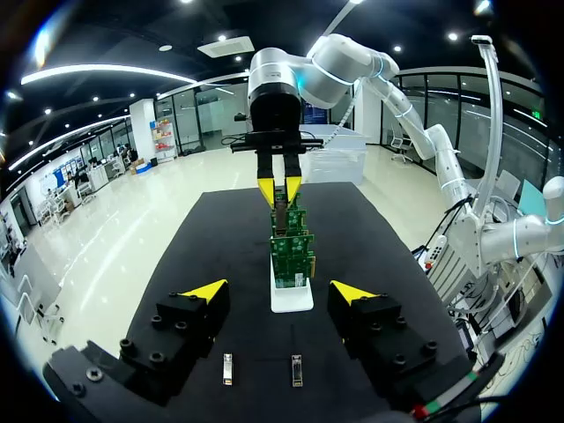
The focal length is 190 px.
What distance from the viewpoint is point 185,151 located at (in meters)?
5.213

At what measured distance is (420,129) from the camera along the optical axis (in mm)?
560

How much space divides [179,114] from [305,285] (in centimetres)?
657.6

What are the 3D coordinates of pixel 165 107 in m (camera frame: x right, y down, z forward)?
(-3.997, -3.594, 4.540)

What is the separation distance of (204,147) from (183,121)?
3.987 feet

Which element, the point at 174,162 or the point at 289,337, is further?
the point at 174,162

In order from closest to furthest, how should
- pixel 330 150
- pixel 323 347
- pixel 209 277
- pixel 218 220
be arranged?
pixel 323 347 < pixel 209 277 < pixel 218 220 < pixel 330 150

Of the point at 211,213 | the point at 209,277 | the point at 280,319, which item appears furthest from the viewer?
the point at 211,213

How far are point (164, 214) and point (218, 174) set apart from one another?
1488 mm

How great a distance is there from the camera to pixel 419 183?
2805 millimetres

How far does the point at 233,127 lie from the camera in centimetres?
522.3

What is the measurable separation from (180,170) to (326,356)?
187.55 inches

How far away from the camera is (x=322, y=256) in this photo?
43.6 centimetres

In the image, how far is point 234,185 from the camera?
2.862 meters

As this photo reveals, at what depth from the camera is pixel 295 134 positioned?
29.4 cm

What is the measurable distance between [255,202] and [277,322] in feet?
1.564

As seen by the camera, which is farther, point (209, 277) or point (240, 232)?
point (240, 232)

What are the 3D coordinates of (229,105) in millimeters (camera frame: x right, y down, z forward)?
(-1686, -3396, 4880)

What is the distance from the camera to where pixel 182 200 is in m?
2.550

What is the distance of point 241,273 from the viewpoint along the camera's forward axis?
40.0cm

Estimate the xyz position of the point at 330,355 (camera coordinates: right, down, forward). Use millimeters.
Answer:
(75, 230, 231)

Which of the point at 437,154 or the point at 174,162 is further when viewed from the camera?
the point at 174,162

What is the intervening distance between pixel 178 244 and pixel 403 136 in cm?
555.6
